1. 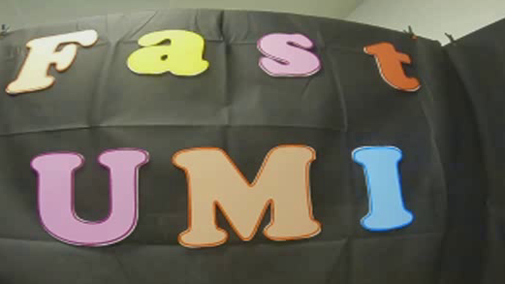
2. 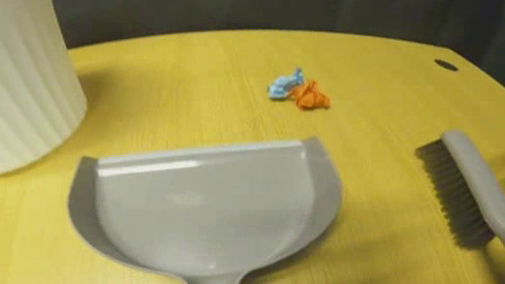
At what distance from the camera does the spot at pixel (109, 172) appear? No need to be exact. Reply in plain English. Somewhere near 223 millimetres.
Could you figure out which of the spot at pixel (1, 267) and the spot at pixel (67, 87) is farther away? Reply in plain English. The spot at pixel (67, 87) is more distant.
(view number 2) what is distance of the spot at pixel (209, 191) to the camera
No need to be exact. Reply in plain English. Looks like 220 millimetres.
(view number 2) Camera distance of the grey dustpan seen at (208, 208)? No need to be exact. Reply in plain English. Roughly 210 millimetres from the viewpoint.
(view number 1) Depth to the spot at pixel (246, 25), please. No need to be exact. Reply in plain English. Estimated at 842 millimetres.
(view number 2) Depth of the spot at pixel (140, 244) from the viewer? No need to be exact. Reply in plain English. I'd estimate 183 millimetres.
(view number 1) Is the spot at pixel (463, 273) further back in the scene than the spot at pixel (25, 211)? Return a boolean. true
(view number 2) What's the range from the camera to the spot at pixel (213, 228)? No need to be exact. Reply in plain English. About 198 millimetres.
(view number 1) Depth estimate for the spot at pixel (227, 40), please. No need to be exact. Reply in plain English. The camera is 806 millimetres from the spot at pixel (227, 40).
